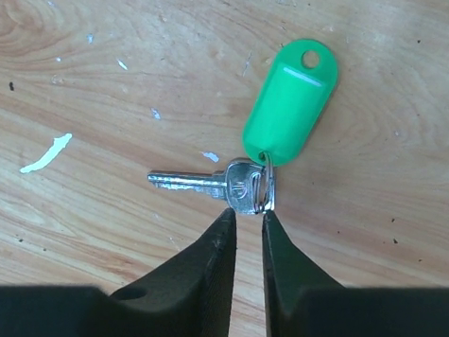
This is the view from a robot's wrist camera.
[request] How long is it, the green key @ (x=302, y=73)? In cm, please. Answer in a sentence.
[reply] The physical length of the green key @ (x=302, y=73) comes to roughly 4.8 cm.
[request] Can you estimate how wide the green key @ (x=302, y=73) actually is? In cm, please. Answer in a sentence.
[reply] In reality, the green key @ (x=302, y=73) is 2.2 cm wide.
